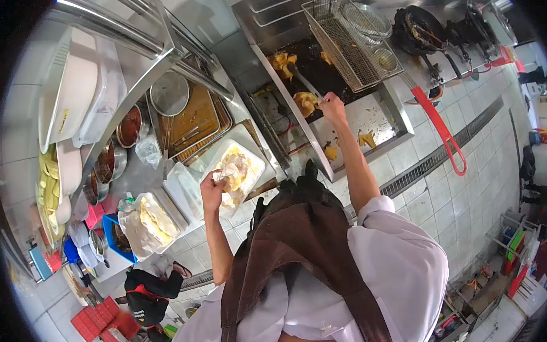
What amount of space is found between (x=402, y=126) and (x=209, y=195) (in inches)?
29.19

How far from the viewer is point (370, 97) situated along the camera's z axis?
2.206ft

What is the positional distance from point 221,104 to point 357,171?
1.742ft

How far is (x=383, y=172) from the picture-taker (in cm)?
149.6

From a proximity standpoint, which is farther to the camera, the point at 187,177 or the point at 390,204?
the point at 187,177

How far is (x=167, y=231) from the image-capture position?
0.65 m

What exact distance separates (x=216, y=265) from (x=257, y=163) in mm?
371

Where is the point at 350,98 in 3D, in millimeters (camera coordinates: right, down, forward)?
(315, -307, 694)

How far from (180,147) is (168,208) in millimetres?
275

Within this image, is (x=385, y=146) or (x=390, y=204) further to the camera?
(x=385, y=146)

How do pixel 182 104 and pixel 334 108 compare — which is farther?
pixel 182 104

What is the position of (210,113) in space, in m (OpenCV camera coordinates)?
(-0.232, -0.213, 0.650)

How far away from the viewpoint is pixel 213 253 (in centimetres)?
46.0

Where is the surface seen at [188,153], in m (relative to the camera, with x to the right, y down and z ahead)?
(-0.343, -0.073, 0.704)

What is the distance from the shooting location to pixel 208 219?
1.584 feet

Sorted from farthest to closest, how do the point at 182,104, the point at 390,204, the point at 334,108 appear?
the point at 182,104
the point at 334,108
the point at 390,204

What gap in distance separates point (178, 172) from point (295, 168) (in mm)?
1032

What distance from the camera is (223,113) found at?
667 mm

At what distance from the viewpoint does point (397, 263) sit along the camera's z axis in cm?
16.1

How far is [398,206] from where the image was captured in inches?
57.92

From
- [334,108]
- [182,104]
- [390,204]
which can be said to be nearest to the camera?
[390,204]

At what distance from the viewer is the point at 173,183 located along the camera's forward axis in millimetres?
729

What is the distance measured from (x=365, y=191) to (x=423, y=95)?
0.930 ft
